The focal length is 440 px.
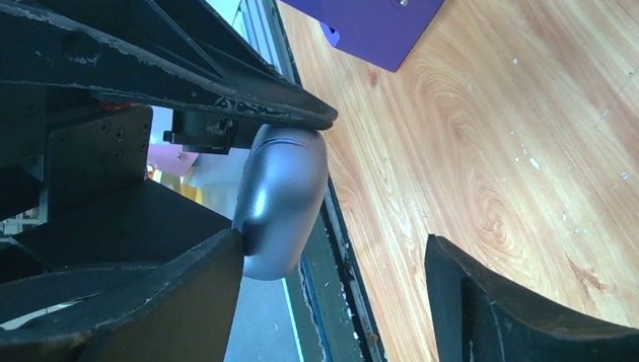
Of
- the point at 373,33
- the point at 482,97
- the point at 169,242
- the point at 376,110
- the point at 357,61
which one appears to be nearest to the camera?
the point at 169,242

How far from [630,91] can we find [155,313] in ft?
0.802

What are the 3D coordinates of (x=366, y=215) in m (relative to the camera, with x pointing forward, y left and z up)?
(0.420, -0.046, -0.033)

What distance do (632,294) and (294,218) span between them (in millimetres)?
186

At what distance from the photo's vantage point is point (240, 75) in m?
0.156

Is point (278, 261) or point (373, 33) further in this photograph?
point (373, 33)

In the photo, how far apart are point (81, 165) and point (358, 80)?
0.317m

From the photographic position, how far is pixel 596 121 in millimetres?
230

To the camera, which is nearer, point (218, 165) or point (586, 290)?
point (586, 290)

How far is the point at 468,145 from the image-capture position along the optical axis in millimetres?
311

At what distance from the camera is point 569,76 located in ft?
0.806

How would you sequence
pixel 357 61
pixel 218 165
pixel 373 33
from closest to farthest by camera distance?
pixel 373 33, pixel 357 61, pixel 218 165

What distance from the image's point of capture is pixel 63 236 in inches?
6.50

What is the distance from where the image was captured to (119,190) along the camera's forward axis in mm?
197

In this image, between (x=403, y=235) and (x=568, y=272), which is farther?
(x=403, y=235)

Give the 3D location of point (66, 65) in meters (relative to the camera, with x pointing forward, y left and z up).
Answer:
(0.119, 0.066, 0.030)

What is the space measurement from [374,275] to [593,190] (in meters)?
0.217

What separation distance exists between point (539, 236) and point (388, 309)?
0.543ft

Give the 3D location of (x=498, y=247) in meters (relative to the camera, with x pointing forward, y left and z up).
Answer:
(0.284, -0.121, -0.045)

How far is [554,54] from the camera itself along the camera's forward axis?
0.838 ft

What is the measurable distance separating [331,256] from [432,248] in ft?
1.150

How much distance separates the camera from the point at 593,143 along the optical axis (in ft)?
0.758

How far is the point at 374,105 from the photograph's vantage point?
418 mm
